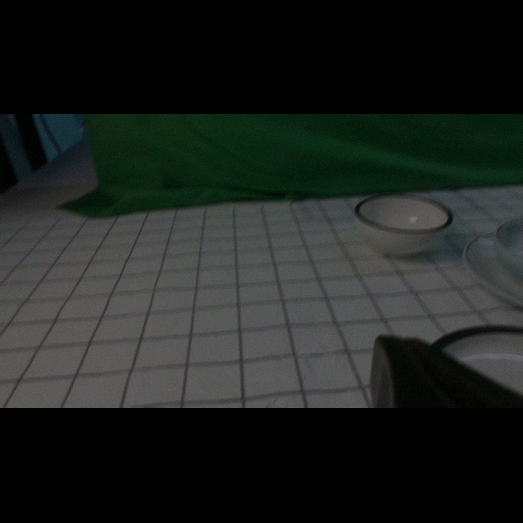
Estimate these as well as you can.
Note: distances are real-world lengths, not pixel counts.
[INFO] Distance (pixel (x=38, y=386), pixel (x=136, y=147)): 40.4 centimeters.
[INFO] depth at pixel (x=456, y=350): 31.0 centimeters.
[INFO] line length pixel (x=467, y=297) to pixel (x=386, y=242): 10.3 centimeters.
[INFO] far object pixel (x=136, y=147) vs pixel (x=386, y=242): Pixel (x=136, y=147).
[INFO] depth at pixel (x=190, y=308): 39.4 centimeters.
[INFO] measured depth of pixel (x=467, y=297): 39.4 centimeters.
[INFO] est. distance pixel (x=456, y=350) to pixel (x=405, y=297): 9.6 centimeters.
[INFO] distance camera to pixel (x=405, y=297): 39.8 centimeters.
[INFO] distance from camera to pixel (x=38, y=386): 31.0 centimeters.
